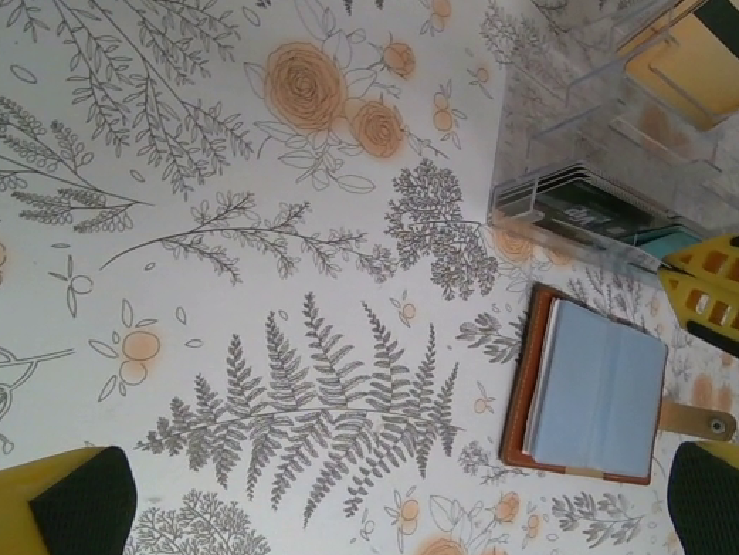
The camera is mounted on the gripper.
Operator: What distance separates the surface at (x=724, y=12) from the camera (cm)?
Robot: 23.6 cm.
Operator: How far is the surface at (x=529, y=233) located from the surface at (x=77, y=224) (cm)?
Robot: 23.2 cm.
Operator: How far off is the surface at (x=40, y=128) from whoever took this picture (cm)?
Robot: 19.1 cm.
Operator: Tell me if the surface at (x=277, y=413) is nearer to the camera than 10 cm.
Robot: No.
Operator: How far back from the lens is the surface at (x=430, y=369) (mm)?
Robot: 285 mm.
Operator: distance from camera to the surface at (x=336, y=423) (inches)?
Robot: 10.0 in.
